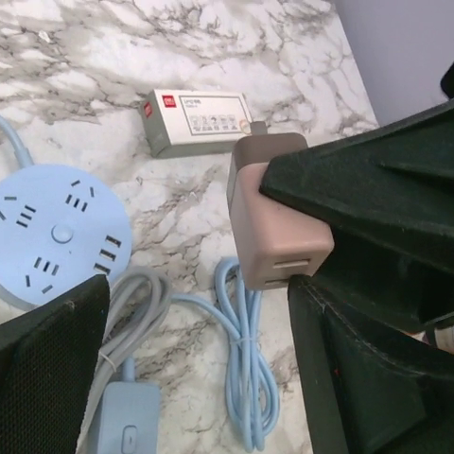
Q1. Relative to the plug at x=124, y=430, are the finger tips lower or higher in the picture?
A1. Higher.

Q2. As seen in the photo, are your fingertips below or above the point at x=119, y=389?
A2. Above.

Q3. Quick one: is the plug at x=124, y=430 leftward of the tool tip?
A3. Yes.

